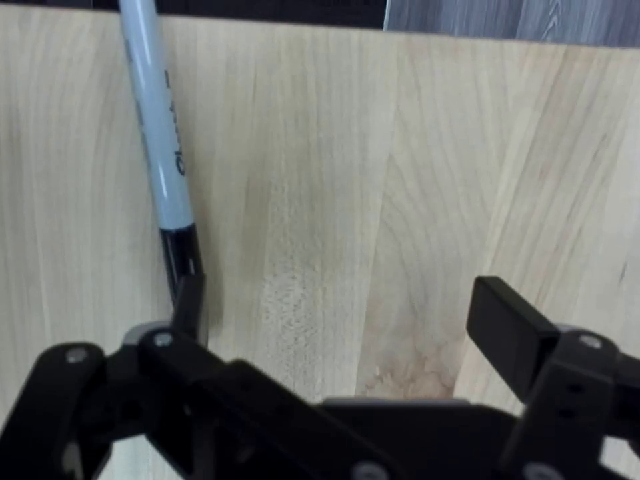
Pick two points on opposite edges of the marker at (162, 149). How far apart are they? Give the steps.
Real size ≈ 1.2 cm
Edges: (145, 152), (180, 146)
Apparent size = √((180 − 145)² + (152 − 146)²) = 36 px
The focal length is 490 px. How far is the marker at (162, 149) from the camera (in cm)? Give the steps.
Depth = focal length × real size ÷ apparent size = 490 × 1.2 ÷ 36 = 16.3 cm
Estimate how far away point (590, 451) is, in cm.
7.4
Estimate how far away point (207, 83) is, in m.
0.169
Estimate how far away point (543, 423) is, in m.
0.080
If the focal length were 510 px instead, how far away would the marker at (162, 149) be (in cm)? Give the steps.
Depth = focal length × real size ÷ apparent size = 510 × 1.2 ÷ 36 = 17.0 cm
